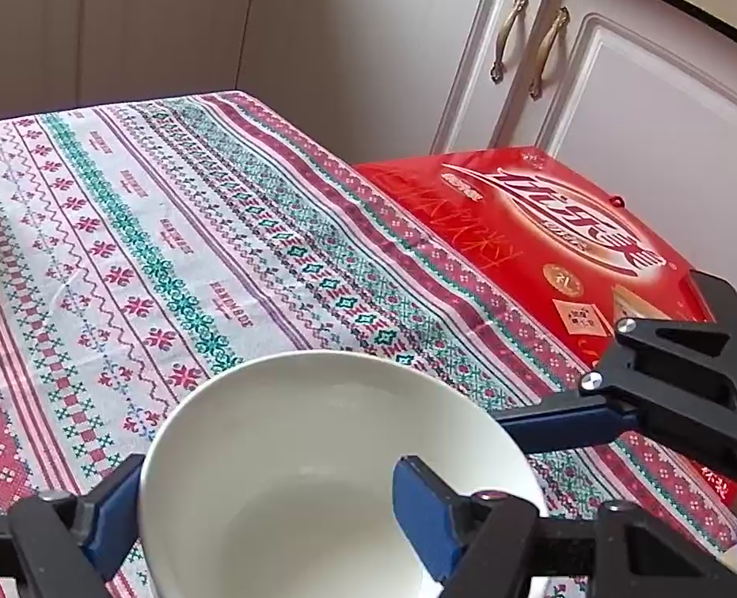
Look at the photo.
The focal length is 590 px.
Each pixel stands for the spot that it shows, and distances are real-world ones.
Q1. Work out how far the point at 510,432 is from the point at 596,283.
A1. ~36.9 cm

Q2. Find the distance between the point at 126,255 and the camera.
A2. ~33.7 cm

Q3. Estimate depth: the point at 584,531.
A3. ~9.4 cm

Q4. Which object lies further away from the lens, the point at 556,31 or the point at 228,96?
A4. The point at 556,31

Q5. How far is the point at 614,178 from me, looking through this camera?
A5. ~76.1 cm

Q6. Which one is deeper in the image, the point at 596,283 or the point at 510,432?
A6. The point at 596,283

